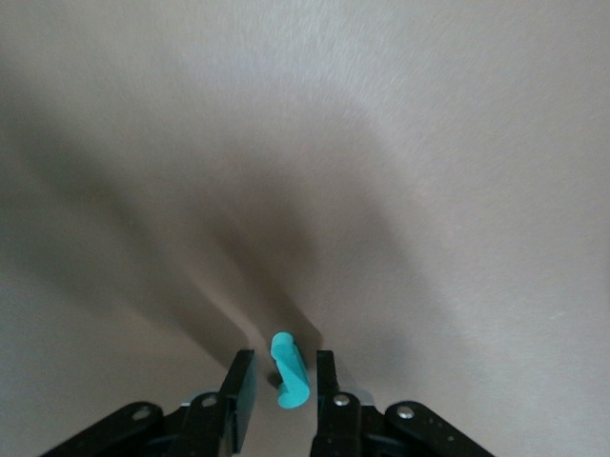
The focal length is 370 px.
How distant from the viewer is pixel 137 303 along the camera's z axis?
0.497ft

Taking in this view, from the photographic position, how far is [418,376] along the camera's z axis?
16.5 cm

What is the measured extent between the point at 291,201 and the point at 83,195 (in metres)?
0.078

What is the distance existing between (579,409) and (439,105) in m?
0.158

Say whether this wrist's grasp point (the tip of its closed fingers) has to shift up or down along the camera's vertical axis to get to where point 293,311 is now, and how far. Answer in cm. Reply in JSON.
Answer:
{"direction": "up", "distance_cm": 2.9}

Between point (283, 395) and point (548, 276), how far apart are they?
0.400 ft

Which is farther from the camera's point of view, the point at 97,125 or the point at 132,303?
the point at 132,303

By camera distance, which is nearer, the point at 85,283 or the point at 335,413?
the point at 335,413

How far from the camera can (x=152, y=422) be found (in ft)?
0.349

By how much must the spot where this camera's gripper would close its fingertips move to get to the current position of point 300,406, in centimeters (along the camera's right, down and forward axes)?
(0.7, 1.7, 0.4)

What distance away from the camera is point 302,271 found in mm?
149

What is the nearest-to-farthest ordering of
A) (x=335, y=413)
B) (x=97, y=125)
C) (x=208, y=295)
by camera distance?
(x=335, y=413)
(x=97, y=125)
(x=208, y=295)

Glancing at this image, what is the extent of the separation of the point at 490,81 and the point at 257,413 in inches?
6.59

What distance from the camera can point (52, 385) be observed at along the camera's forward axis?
162mm

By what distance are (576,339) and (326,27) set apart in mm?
166

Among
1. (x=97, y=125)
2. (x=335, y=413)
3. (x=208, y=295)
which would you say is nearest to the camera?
(x=335, y=413)

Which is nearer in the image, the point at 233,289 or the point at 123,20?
the point at 123,20

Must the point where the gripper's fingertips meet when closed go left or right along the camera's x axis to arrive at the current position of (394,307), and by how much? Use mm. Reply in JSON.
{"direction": "right", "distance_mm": 46}

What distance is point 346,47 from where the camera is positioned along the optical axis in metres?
0.125

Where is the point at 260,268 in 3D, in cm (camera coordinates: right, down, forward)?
(-1.9, 1.5, 14.8)

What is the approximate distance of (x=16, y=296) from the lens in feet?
0.490

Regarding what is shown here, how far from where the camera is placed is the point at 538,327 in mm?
159

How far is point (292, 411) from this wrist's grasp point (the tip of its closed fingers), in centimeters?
2.1

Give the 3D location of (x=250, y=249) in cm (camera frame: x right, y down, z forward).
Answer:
(-2.3, 0.7, 14.6)

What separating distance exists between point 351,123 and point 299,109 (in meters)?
0.019

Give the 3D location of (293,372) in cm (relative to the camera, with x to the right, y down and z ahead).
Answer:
(-0.6, 5.8, 15.1)

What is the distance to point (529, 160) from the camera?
138 millimetres
